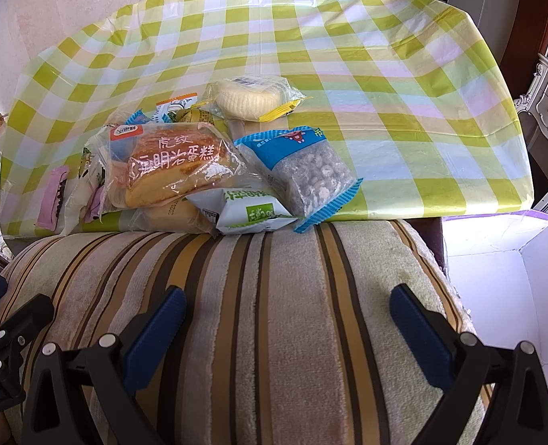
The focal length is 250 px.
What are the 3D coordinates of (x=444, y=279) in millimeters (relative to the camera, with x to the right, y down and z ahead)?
(113, 39, 133)

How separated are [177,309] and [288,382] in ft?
0.18

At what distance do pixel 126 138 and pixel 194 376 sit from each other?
0.15m

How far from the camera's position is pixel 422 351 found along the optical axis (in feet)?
0.22

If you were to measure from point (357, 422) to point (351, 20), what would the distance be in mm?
630

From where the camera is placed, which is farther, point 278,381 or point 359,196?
point 359,196

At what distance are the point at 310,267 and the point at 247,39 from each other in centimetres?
50.7

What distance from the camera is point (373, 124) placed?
0.25 m

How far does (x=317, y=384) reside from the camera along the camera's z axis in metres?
0.07

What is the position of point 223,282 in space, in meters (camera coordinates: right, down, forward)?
(-0.025, 0.029, 0.116)

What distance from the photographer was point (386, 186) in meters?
0.20

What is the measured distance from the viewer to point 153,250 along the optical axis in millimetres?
142

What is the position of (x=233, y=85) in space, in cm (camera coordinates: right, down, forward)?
(-4.3, -14.1, 22.5)

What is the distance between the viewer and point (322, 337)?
90 millimetres

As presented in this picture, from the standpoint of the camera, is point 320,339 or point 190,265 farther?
point 190,265

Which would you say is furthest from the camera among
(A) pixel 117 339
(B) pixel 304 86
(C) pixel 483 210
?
(B) pixel 304 86

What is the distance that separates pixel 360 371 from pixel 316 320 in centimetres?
2.9

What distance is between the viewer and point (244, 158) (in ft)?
0.60

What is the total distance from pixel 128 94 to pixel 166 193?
0.34 meters

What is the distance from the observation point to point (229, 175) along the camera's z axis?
7.26 inches

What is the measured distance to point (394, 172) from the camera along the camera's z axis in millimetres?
211

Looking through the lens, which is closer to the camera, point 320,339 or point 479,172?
point 320,339

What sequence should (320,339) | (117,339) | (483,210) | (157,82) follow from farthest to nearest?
(157,82) > (483,210) > (320,339) > (117,339)
